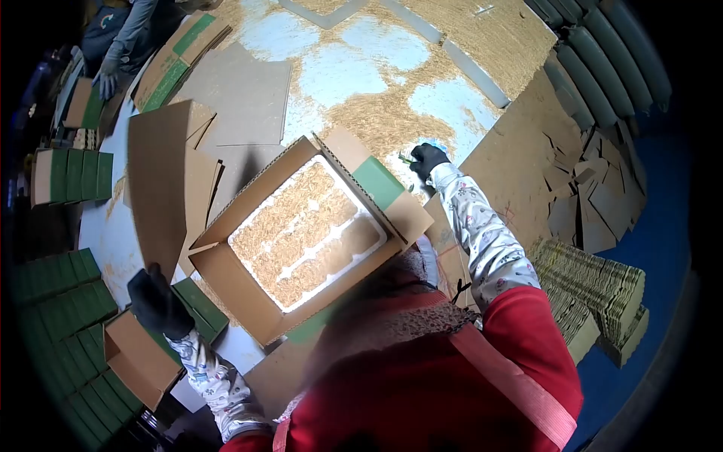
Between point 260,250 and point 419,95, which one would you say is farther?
point 419,95

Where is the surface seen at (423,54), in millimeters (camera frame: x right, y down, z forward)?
(194, -459, 505)

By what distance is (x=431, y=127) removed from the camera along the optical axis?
0.517 m

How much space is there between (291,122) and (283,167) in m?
0.226

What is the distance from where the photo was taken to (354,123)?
50.8 cm

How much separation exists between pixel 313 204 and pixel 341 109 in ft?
0.936

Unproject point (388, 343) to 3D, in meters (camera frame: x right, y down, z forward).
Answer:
(0.035, 0.128, 0.214)

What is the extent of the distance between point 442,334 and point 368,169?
0.336 metres

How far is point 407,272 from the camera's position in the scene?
1.674 ft

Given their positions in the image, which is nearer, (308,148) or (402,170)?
(308,148)

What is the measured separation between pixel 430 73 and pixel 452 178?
0.322 meters

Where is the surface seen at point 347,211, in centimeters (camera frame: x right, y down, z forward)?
(-1.1, -1.4, 37.5)

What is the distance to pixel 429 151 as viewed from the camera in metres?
0.448

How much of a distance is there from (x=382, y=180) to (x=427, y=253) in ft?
0.839

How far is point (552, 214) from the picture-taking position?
1247 mm

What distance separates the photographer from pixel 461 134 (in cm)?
52.4

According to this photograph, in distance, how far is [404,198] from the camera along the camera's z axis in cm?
44.9

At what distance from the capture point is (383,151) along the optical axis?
0.521m

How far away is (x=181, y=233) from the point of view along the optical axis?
1.034ft

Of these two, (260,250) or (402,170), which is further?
(402,170)

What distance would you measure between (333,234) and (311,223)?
4.1cm
